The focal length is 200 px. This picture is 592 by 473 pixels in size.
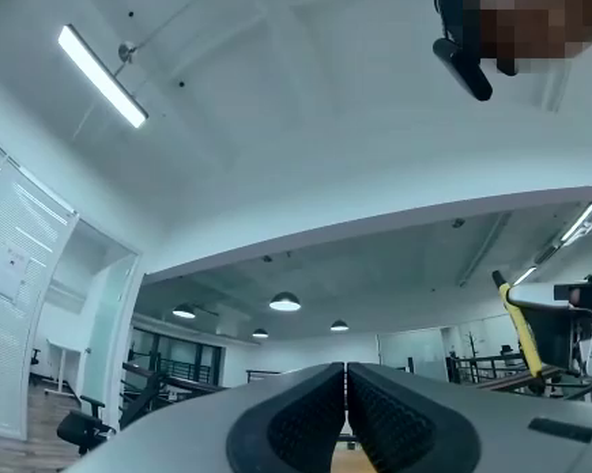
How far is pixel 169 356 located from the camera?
688.4 centimetres

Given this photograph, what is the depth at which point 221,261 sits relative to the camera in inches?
85.38

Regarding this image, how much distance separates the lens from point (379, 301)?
668.5 centimetres

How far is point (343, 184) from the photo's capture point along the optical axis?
1.782 metres

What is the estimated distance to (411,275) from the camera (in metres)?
5.266

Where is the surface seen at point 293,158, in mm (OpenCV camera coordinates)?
(-52, -930, 2447)

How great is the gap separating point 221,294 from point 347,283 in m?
4.146

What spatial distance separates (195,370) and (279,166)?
866.1 cm

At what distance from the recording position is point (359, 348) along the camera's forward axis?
21.364 feet

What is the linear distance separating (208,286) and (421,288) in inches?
270.26

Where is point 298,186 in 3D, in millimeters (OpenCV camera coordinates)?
(19, -491, 2054)

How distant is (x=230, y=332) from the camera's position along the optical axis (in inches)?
231.71

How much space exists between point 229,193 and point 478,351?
8.121 meters

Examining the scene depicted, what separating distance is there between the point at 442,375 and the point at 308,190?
7534 millimetres

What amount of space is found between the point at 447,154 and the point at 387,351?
7041 mm

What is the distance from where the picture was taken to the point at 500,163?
1.168m

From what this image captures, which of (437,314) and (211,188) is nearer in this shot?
(211,188)

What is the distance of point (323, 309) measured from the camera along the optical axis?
24.655ft

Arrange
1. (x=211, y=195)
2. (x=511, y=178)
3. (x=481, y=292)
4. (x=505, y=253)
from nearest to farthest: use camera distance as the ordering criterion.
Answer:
(x=511, y=178) < (x=211, y=195) < (x=505, y=253) < (x=481, y=292)

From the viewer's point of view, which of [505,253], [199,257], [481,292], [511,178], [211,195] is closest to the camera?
[511,178]

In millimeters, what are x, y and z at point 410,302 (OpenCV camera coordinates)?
(3952, 2281, 6167)

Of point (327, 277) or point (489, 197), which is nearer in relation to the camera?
point (489, 197)

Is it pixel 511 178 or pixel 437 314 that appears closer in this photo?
pixel 511 178
